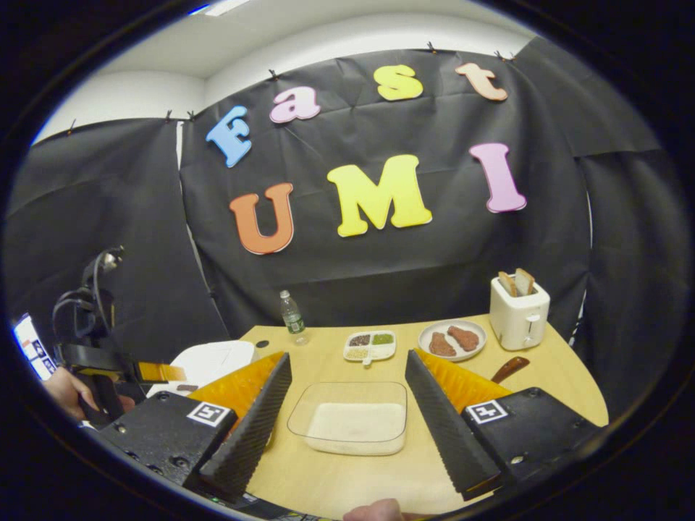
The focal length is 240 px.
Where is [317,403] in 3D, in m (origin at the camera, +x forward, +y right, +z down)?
(0.422, -0.066, 0.360)

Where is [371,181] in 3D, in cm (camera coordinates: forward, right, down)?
(82.7, 8.9, -33.9)

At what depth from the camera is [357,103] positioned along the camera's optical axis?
30.55 inches

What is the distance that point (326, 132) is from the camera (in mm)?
827

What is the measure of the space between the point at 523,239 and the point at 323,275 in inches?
31.66

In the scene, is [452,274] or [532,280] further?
[452,274]

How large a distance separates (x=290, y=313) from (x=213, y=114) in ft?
4.02

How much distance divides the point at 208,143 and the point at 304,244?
0.81m

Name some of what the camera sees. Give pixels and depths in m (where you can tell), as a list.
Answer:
- cooker (209, 359)
- table (567, 391)
- toaster (518, 312): 0.416 m
- rice tub (350, 420): 0.359 m

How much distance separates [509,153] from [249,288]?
4.179ft

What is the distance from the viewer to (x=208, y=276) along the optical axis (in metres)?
0.99

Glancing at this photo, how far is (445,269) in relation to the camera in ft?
2.58

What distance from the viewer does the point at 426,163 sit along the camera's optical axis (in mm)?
767

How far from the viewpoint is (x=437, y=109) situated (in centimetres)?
70.7

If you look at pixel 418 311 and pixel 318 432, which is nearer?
pixel 318 432

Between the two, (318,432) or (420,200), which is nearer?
(318,432)

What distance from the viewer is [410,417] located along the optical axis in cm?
35.3

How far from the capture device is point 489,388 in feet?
0.25
